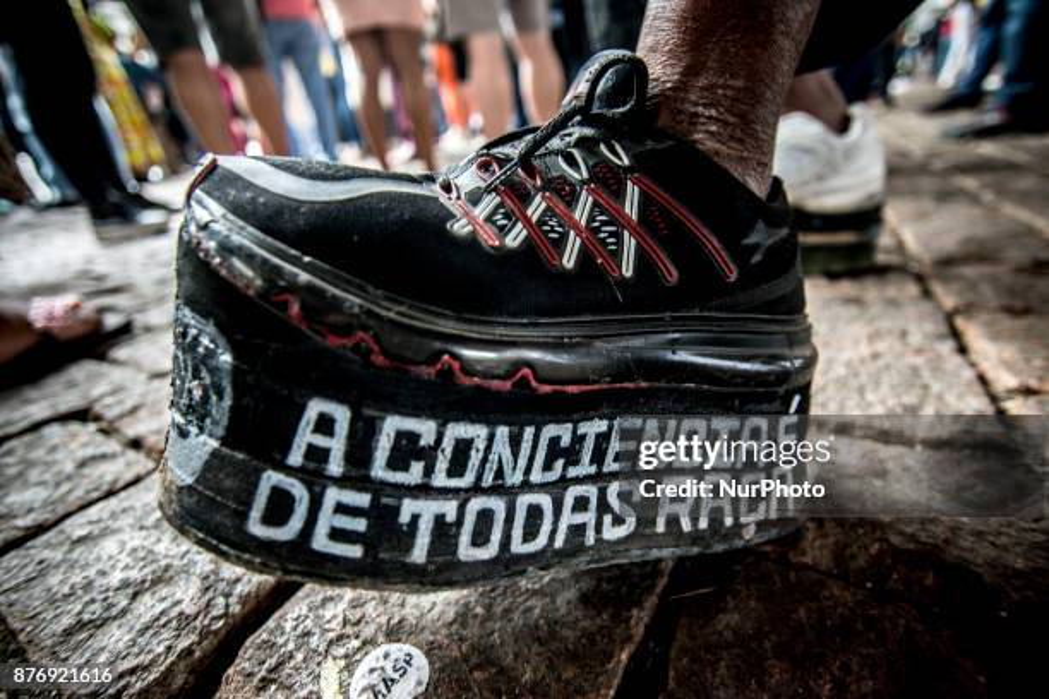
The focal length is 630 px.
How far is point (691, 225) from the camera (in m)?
0.244
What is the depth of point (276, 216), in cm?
20.0
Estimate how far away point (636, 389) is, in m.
0.240
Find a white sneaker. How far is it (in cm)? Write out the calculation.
Pixel: (830, 163)
Edge pixels: (777, 144), (883, 182)
Span in the image = √((883 - 777)² + (182 - 144)²) = 113 px
Real span ≈ 10.0 cm
Depth = focal length · real span / span in the image = 630 · 10.0 / 113 = 55.8 cm
